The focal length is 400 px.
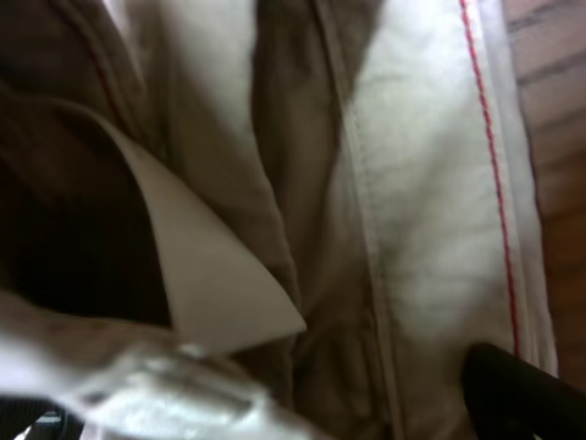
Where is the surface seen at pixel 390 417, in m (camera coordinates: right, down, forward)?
(0.026, 0.053, 0.107)

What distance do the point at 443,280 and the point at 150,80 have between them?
0.302 feet

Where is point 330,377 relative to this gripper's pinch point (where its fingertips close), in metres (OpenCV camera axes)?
(0.014, 0.009, 0.015)

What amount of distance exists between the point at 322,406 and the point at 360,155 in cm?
6.9

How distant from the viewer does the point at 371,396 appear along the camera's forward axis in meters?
0.108

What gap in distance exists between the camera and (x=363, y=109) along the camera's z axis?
0.100m

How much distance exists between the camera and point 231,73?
10.1 cm

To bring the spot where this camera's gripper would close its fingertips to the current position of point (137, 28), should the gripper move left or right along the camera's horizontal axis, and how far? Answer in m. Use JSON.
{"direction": "left", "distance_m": 0.038}

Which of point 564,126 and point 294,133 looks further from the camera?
point 294,133

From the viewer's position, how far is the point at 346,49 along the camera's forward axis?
0.099 metres

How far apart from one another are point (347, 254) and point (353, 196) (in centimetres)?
1.6

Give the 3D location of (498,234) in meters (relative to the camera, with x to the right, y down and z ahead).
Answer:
(0.047, 0.003, 0.093)

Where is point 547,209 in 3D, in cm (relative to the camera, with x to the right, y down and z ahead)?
(5.6, -0.2, 8.9)

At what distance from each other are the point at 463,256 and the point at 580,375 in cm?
3.7

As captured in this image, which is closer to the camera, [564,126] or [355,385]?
[564,126]

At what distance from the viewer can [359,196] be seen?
103 millimetres

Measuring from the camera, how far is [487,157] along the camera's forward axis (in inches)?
3.61

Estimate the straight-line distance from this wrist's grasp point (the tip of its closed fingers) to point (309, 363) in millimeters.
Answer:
18

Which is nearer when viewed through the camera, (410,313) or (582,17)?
(582,17)

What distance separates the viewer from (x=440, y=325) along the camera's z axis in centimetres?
10.0

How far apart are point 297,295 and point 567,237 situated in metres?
0.064

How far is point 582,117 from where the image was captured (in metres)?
0.083

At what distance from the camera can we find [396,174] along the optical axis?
0.326 feet

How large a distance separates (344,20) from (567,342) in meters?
0.092
